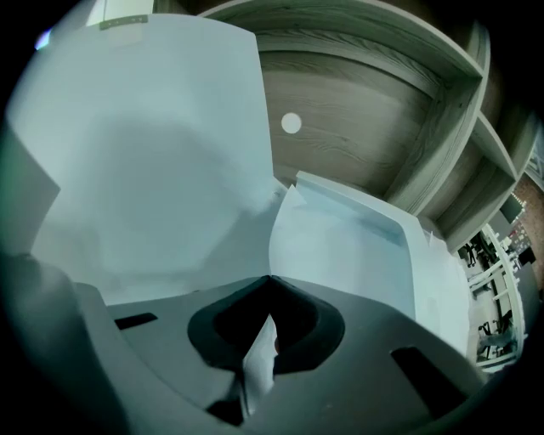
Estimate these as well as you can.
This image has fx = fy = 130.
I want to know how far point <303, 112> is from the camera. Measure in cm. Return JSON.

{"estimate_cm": 24.2}

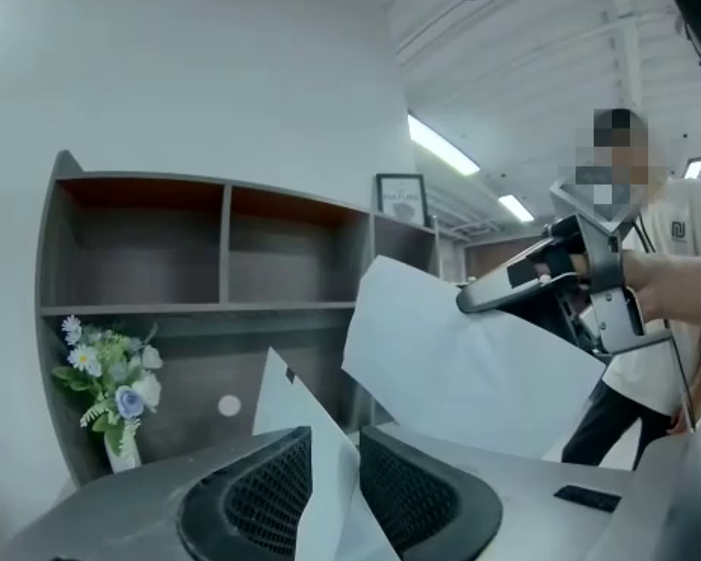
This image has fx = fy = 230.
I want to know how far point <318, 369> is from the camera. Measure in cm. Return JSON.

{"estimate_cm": 55.1}

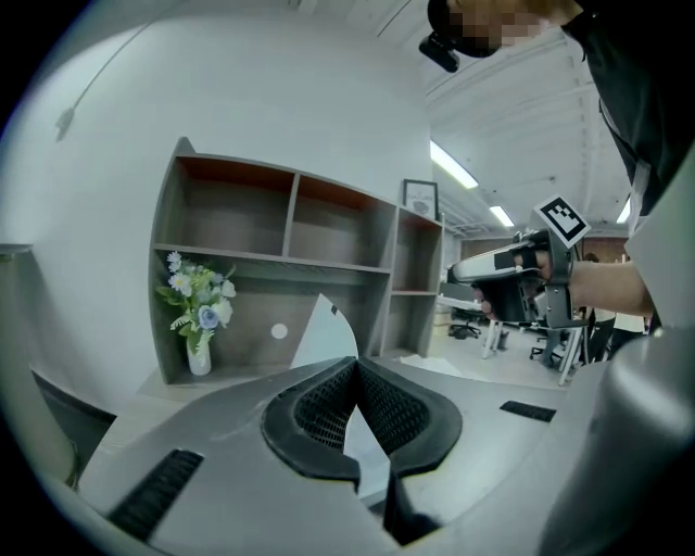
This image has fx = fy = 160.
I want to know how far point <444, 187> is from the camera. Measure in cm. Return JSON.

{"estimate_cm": 273.6}

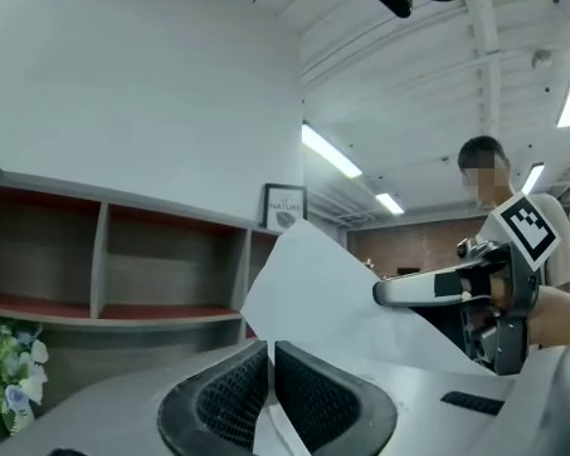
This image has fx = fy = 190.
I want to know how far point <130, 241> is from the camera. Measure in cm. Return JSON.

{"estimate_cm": 36.4}

